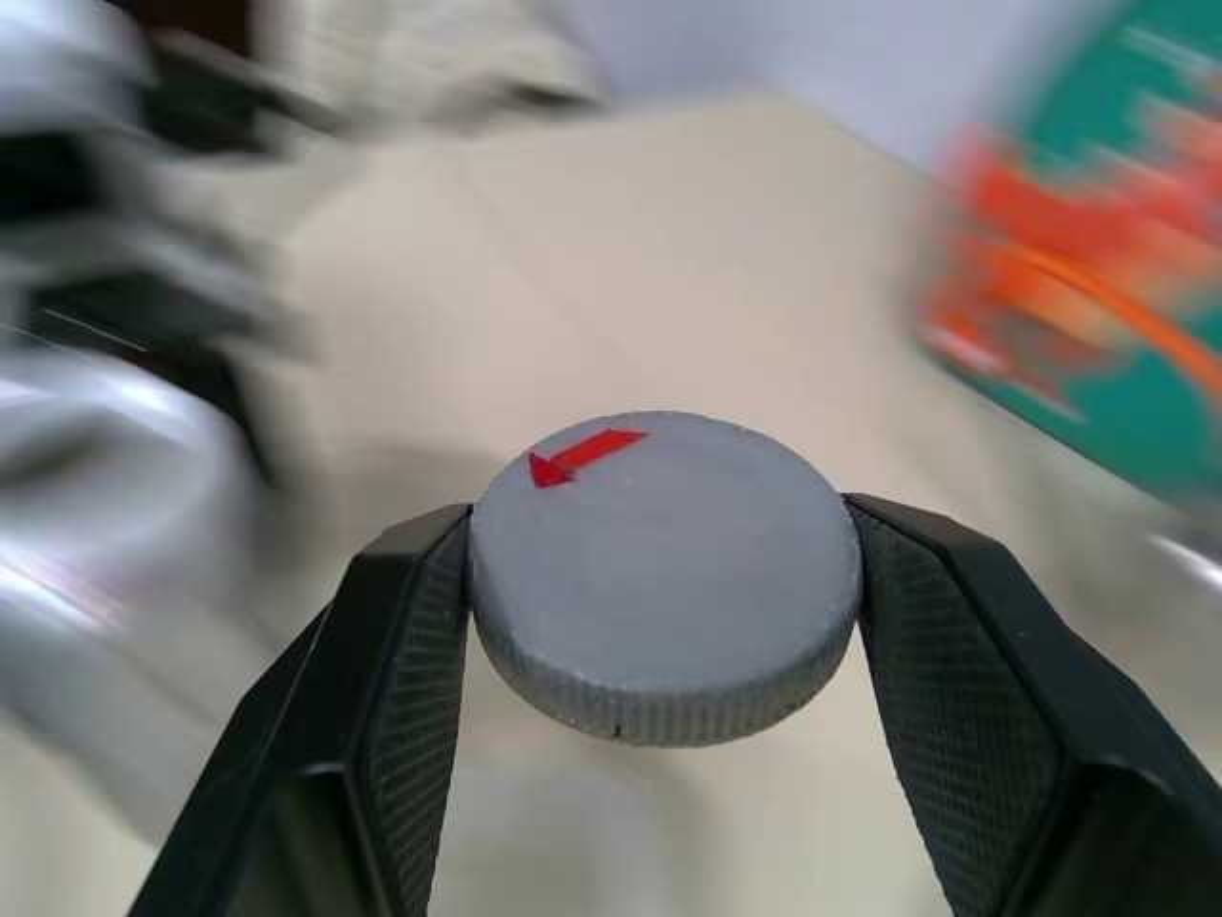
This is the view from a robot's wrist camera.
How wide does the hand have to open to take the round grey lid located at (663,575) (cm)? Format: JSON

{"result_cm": 4.6}

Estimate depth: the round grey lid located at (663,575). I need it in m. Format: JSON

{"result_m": 0.089}

